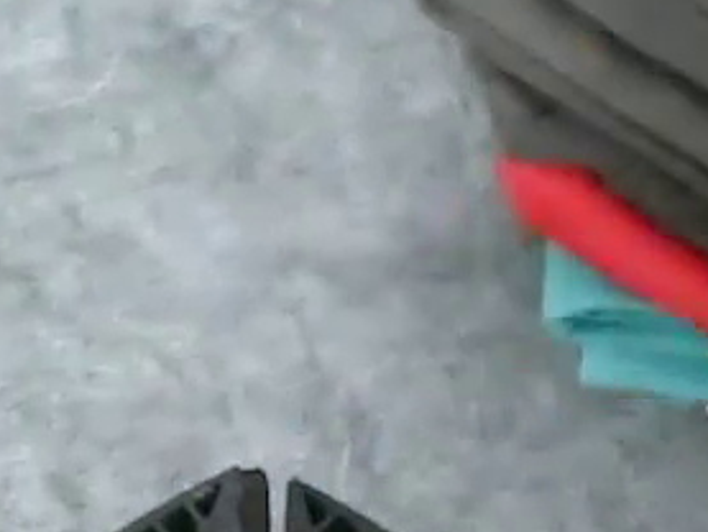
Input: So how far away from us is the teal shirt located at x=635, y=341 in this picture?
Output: The depth is 19.5 centimetres.
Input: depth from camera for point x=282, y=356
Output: About 23.4 centimetres.
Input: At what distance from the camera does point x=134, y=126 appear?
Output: That's 24.3 centimetres.
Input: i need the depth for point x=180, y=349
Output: It's 23.6 centimetres away.
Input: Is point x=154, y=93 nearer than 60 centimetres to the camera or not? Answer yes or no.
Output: yes
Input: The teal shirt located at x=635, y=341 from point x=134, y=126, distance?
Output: Approximately 11.4 centimetres.
